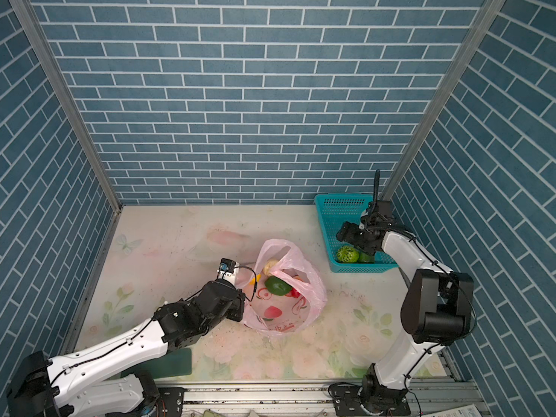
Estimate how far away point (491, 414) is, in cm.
74.1
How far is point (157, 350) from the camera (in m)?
0.503
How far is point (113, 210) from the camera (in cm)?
126.5
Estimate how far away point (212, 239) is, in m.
1.126
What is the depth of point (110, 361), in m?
0.455
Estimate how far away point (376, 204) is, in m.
0.780
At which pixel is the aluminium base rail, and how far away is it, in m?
(442, 413), 0.721 m
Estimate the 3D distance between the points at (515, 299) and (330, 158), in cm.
68.9
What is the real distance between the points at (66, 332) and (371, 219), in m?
1.017
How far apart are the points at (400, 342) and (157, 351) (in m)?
0.490
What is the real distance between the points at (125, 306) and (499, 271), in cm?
108.4
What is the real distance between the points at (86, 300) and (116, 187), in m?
0.483
